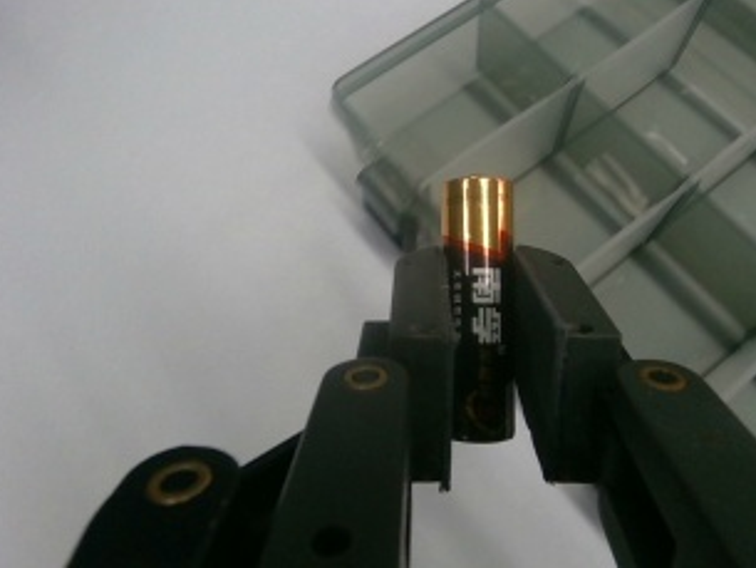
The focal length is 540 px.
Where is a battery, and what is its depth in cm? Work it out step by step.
Pixel: (477, 197)
Opposite edges: (477, 177), (477, 440)
Span in pixels = 440 - 177 = 263 px
Actual span: about 4.7 cm
Distance = focal length * actual span / span in pixels = 540 * 4.7 / 263 = 9.7 cm
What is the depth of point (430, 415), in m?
0.076
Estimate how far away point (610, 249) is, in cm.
15.7
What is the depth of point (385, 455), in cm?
5.8
